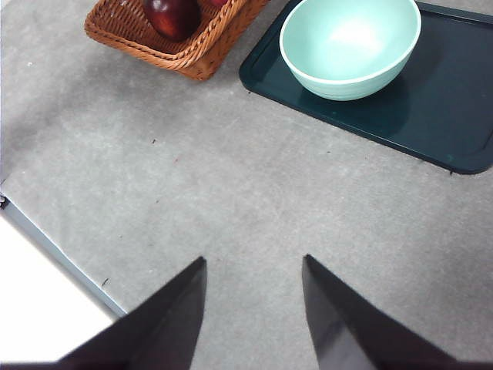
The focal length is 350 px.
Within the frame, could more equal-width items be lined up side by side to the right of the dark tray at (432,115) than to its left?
no

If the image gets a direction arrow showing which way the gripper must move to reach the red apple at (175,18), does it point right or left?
left

